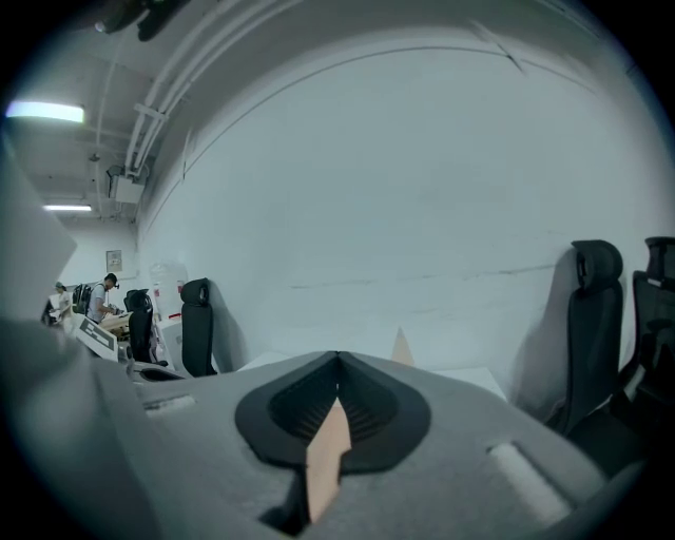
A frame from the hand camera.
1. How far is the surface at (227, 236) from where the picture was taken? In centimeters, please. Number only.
75.9
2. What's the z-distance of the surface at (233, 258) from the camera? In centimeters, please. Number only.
74.7
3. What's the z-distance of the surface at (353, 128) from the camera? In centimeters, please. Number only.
48.5
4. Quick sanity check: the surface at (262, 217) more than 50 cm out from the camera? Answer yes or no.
Yes
